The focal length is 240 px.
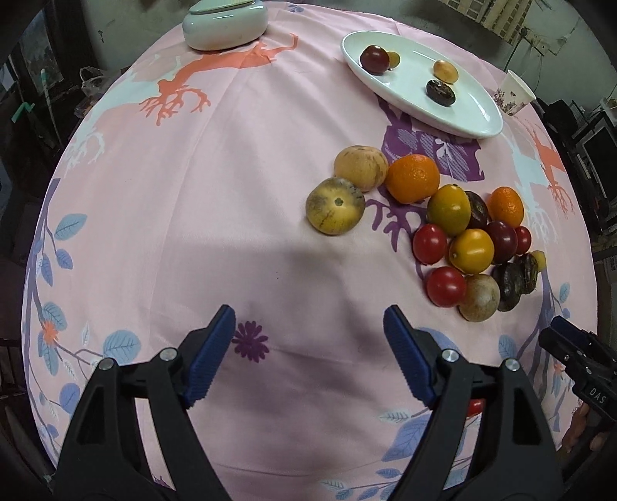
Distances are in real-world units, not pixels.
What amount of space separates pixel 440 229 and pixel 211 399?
20.7 cm

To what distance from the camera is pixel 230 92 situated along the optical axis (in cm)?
21.1

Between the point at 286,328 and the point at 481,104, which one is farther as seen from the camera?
the point at 481,104

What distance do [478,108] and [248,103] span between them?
0.339 metres

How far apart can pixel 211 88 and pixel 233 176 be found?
13.8cm

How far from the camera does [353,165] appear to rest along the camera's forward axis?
0.161 meters

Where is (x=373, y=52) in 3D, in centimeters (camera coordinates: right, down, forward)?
(8.0, -24.0, 21.6)

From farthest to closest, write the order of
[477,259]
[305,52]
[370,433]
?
1. [305,52]
2. [477,259]
3. [370,433]

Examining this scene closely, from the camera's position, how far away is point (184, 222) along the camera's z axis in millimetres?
163

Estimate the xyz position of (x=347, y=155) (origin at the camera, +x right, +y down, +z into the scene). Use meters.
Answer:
(0.029, -0.066, 0.165)

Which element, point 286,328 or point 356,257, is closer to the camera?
point 286,328

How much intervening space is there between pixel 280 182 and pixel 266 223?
36 millimetres

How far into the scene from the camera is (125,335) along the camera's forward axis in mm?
131

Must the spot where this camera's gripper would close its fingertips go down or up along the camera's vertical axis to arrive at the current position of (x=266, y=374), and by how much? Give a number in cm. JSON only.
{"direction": "down", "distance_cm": 5.0}

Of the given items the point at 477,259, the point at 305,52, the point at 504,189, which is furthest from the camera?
the point at 305,52

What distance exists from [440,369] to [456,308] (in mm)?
124

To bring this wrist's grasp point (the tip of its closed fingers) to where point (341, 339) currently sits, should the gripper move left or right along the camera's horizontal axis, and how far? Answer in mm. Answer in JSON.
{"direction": "right", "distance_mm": 23}

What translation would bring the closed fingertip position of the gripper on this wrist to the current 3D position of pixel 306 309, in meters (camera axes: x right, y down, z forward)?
(-0.001, 0.008, 0.024)

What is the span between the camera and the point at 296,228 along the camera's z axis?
0.563 feet

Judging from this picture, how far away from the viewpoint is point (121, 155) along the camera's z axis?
17.4 cm

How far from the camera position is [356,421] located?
0.427ft

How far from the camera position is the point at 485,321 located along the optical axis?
0.163 m

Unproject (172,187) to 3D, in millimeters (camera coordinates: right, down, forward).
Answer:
(-113, -48, 170)

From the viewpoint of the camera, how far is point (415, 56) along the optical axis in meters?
0.275

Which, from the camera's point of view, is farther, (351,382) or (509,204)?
(509,204)

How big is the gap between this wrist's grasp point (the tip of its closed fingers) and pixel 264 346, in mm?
45

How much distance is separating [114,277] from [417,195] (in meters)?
0.247
